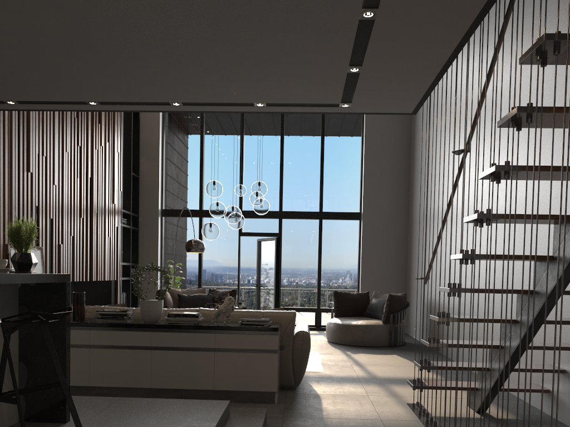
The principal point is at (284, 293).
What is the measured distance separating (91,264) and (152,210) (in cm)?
294

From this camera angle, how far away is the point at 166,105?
14.2ft

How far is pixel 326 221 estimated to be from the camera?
10444 mm

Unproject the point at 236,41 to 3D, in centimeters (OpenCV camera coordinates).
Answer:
(-30, -159, 309)

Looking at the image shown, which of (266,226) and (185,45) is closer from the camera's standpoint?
(185,45)

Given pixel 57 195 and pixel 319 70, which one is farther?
pixel 57 195

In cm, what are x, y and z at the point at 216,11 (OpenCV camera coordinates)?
(-38, -158, 274)

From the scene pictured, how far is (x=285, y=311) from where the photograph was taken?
484 centimetres

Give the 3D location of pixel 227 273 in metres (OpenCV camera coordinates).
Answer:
(-1.24, -0.41, 10.56)

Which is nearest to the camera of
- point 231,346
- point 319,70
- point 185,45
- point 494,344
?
point 185,45

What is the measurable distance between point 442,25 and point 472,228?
3.83m

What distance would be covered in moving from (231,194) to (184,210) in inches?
41.5

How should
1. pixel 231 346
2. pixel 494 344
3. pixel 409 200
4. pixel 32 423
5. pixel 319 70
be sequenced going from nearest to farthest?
pixel 32 423
pixel 319 70
pixel 494 344
pixel 231 346
pixel 409 200

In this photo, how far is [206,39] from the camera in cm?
307

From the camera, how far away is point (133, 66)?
3507 mm

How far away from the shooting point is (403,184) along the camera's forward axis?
10.1 meters

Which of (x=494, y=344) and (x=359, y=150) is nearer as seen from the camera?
(x=494, y=344)

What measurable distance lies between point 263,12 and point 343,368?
435cm

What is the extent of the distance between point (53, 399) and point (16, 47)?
2327 mm

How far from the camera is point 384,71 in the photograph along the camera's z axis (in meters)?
3.49

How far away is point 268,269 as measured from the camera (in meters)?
10.8

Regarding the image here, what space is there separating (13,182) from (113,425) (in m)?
3.90

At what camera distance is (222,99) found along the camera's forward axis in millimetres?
4120
